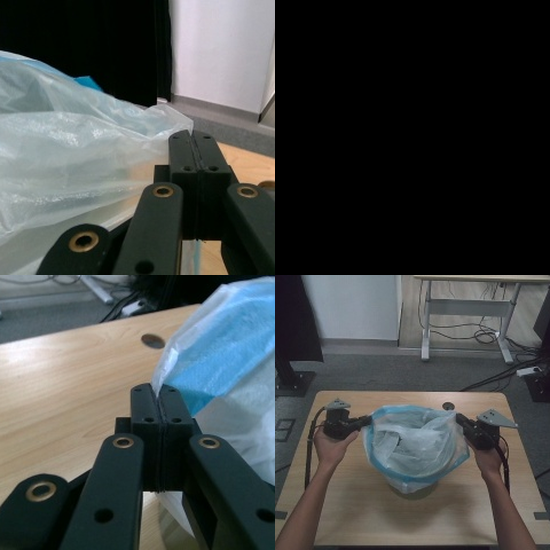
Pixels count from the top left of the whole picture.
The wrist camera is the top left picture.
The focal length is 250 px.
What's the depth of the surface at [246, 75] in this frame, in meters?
1.62 m
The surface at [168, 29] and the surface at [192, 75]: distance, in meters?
0.37 m
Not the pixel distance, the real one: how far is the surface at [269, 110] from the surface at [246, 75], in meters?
0.42 m
